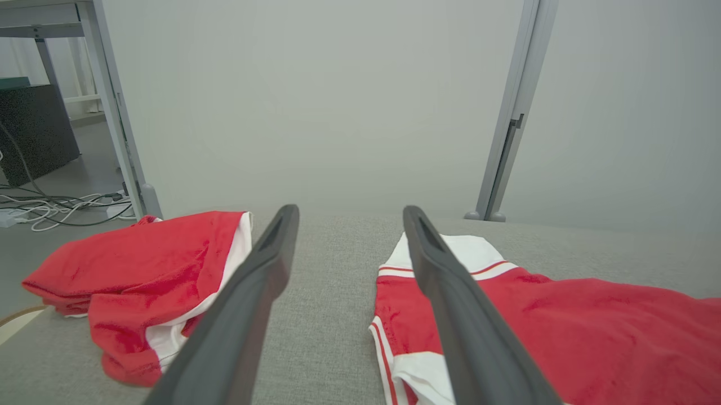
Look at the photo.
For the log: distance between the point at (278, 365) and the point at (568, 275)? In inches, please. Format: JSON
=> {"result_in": 12.9}
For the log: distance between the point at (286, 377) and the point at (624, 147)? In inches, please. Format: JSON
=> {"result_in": 33.4}
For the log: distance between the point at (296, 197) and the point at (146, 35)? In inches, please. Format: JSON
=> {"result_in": 21.0}
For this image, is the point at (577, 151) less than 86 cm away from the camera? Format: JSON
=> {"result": true}
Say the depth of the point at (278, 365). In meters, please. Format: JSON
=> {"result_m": 0.215}
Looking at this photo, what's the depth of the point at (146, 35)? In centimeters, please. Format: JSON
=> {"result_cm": 63.5}
